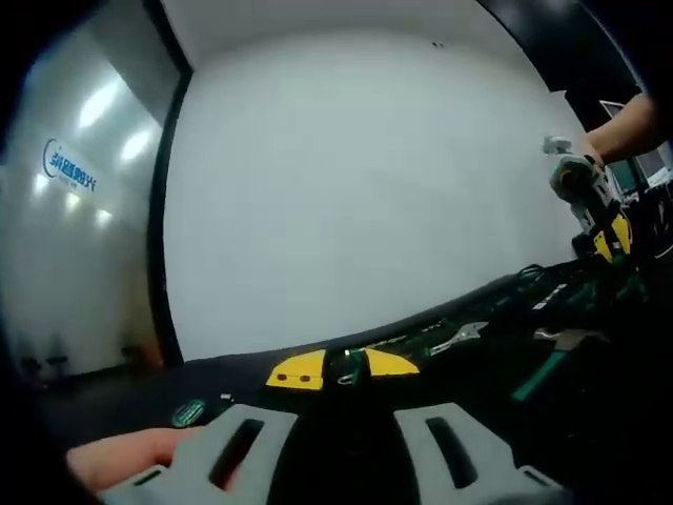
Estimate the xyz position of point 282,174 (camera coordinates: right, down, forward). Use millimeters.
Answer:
(-198, -261, 699)

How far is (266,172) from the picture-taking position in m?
0.697

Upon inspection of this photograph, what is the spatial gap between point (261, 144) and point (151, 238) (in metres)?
0.538

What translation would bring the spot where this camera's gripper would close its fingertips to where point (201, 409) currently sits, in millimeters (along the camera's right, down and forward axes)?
(-160, 133, 46)

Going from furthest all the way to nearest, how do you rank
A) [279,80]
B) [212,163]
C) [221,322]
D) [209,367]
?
[279,80] → [212,163] → [221,322] → [209,367]

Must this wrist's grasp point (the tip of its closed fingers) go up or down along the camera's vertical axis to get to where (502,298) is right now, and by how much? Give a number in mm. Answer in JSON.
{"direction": "down", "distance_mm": 34}

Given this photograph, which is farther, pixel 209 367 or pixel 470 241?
pixel 470 241

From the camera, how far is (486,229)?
720 mm

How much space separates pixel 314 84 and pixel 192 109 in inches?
24.18

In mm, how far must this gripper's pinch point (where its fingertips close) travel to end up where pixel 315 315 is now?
527

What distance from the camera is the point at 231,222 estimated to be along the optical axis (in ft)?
2.163

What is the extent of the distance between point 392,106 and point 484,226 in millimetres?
623

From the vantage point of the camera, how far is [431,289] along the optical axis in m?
0.666

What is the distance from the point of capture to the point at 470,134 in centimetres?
80.4

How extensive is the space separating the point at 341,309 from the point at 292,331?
0.519ft

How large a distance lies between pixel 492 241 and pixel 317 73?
42.60 inches

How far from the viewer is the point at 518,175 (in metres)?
0.793

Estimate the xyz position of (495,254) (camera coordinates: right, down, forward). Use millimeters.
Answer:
(594, 9, 707)

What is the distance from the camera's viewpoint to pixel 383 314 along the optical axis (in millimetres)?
642

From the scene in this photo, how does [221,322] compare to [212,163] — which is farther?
[212,163]

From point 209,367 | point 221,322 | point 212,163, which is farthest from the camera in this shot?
point 212,163

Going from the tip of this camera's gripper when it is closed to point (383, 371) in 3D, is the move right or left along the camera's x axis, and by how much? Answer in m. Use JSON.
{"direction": "right", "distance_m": 0.021}

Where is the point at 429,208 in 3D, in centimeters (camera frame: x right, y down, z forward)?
(30.4, -14.8, 71.3)

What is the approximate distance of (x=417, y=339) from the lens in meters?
0.286

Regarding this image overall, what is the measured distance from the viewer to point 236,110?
74.4 centimetres

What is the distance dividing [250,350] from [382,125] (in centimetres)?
92.7
